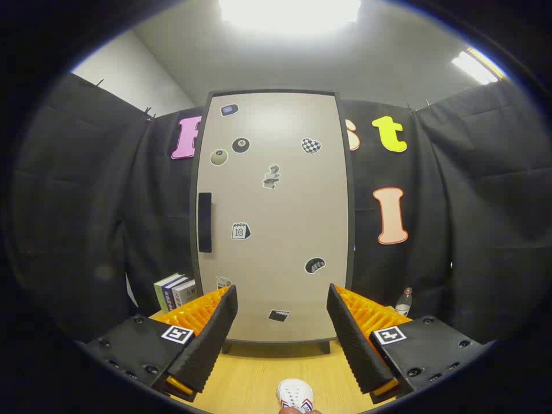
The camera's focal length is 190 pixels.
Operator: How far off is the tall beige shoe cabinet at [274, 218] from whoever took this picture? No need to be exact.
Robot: Approx. 41 centimetres
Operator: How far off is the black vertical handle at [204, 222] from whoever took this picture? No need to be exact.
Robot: Approx. 38 centimetres
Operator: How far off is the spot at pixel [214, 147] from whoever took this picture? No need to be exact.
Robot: Approx. 43 centimetres
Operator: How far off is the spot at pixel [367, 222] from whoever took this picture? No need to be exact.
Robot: Approx. 81 centimetres
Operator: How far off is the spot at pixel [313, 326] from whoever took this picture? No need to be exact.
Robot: Approx. 41 centimetres
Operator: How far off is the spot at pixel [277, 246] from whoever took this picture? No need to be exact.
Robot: Approx. 41 centimetres
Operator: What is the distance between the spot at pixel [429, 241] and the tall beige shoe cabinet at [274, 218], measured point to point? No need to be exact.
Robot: Approx. 87 centimetres
